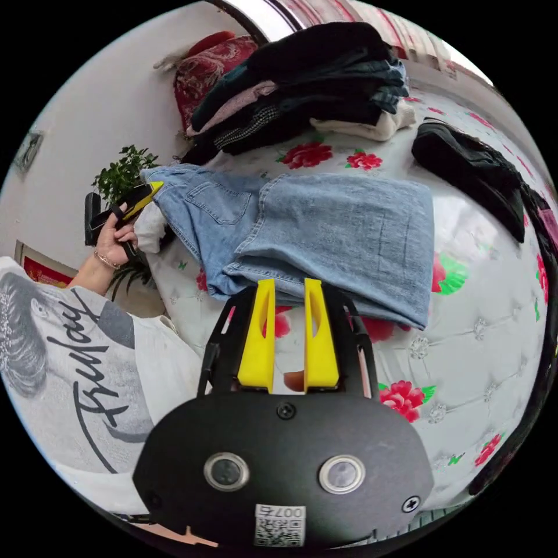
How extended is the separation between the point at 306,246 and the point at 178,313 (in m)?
0.342

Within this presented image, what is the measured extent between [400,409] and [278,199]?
1.238 ft

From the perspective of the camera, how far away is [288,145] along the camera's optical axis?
15.85 inches

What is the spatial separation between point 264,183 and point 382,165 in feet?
0.925

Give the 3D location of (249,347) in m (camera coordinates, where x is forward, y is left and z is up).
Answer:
(0.073, 0.015, -0.030)

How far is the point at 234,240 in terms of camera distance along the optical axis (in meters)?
0.315

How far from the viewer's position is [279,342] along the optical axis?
0.235m

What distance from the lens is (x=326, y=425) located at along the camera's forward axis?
3.9 centimetres

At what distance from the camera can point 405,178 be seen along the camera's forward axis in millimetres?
224

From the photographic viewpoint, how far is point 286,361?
220 mm

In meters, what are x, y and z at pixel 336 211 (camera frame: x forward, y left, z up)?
(0.221, -0.083, 0.109)

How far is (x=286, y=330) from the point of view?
236mm

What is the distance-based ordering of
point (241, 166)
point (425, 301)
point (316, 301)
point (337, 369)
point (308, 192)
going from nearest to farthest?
point (337, 369)
point (316, 301)
point (425, 301)
point (308, 192)
point (241, 166)

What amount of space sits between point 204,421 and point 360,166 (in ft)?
1.409

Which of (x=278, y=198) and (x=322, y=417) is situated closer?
(x=322, y=417)

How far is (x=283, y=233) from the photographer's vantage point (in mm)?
265

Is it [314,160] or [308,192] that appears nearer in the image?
[308,192]

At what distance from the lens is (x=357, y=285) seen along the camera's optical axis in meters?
0.187

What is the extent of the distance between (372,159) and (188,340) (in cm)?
57.5

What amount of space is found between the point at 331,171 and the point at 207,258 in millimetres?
320

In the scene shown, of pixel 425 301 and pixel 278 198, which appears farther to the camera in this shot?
pixel 278 198

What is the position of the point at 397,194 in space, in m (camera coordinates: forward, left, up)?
(0.184, -0.175, 0.134)

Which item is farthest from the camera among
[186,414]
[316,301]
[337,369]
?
[316,301]
